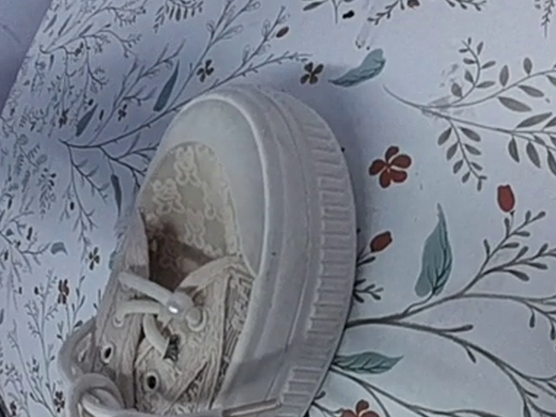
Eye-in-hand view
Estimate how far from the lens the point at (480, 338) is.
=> 148 mm.
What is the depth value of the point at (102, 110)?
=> 360 mm.
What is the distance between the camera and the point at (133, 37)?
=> 363 mm.
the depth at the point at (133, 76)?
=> 343 mm.
